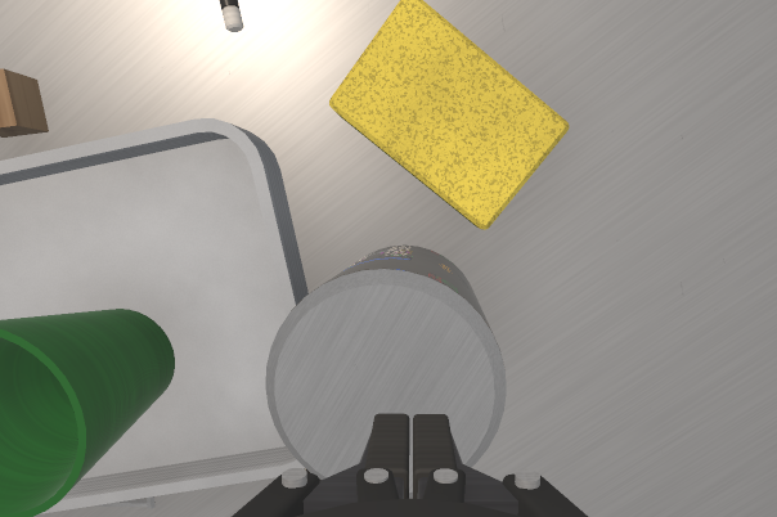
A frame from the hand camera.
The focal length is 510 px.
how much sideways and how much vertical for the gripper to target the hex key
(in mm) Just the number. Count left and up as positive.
[153, -99]
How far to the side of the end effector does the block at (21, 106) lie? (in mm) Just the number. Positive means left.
181
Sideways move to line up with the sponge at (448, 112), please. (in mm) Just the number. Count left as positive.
-16
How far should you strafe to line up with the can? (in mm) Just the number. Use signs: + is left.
8
